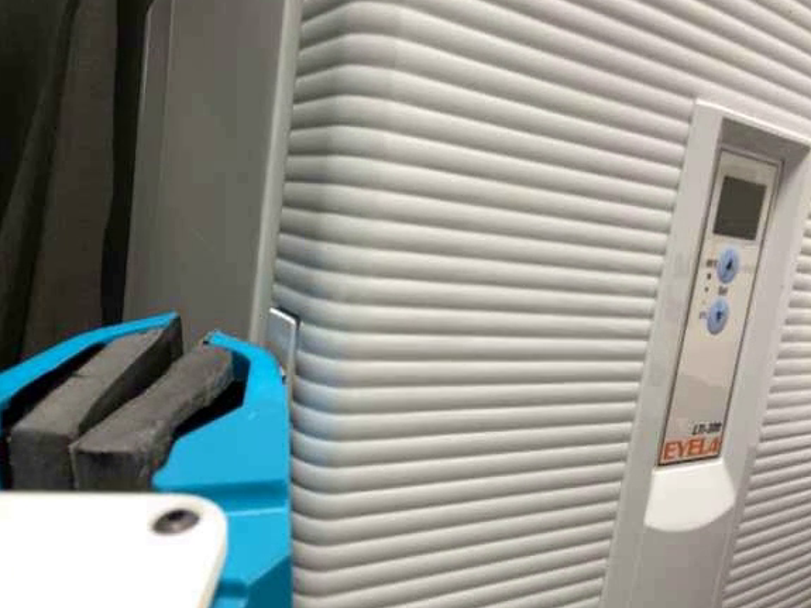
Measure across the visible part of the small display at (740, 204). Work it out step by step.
Real size ≈ 2.0 cm
Opposite edges: (734, 236), (745, 180)
Size in pixels = √((745 − 734)² + (236 − 180)²) = 57 px
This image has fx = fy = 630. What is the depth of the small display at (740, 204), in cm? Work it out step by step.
Depth = focal length × real size / size in pixels = 630 × 2.0 / 57 = 22.1 cm
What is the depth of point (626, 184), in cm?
19.4
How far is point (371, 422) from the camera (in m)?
0.17
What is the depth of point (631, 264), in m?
0.20
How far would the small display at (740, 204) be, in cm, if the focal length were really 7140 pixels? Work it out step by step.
Depth = focal length × real size / size in pixels = 7140 × 2.0 / 57 = 250.5 cm
